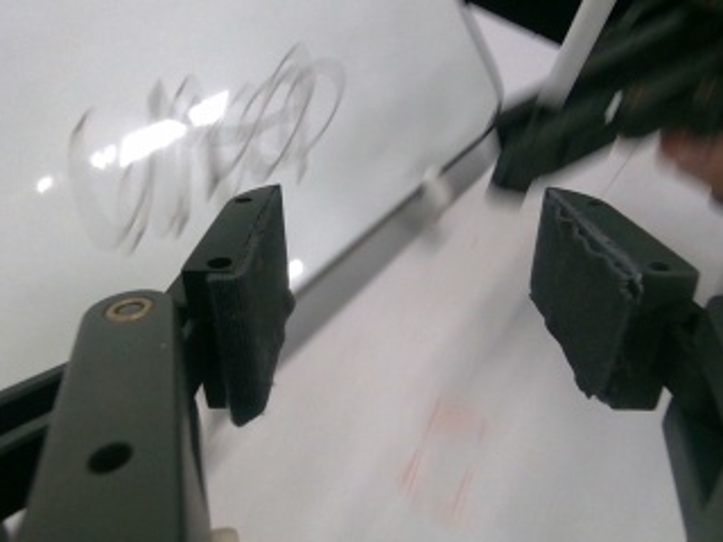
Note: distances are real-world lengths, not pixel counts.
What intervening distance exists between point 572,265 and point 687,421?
0.034 meters

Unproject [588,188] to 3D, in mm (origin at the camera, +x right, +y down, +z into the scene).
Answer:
(165, -60, 349)

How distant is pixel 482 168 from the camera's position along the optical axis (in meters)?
0.343

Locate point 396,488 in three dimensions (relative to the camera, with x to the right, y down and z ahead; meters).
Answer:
(0.014, 0.089, 0.198)

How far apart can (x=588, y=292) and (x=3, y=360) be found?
0.164 metres

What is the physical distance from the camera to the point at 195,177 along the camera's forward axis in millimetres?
194

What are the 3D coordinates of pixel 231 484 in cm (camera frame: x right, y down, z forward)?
(-5.0, 8.3, 19.2)

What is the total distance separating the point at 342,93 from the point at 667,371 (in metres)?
0.205

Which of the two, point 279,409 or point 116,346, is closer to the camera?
point 116,346

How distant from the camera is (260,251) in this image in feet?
0.300

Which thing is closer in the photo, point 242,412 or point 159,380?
point 159,380

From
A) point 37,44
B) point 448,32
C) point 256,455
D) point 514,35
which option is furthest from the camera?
point 514,35

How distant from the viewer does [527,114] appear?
0.195 metres

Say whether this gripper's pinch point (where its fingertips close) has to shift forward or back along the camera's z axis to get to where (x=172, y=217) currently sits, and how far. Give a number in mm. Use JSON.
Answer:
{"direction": "forward", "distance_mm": 79}

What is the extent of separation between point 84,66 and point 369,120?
5.03 inches

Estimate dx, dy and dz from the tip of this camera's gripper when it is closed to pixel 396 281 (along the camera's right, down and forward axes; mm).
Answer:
(10, 10, 160)

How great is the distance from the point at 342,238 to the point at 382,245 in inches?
2.14

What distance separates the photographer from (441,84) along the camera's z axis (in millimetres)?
293

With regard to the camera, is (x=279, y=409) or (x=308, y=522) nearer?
(x=308, y=522)

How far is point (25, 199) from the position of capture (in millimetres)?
160

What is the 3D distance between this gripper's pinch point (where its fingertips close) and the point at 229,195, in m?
0.116

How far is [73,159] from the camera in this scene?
16.9 centimetres

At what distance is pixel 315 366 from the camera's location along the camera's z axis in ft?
0.748

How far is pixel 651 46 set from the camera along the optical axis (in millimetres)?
184

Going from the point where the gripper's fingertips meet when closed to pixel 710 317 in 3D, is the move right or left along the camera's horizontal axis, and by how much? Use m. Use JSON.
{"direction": "right", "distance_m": 0.042}

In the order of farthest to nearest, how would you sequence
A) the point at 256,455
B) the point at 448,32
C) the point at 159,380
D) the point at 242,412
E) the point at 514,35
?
the point at 514,35, the point at 448,32, the point at 256,455, the point at 242,412, the point at 159,380

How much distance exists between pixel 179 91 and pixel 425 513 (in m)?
0.193
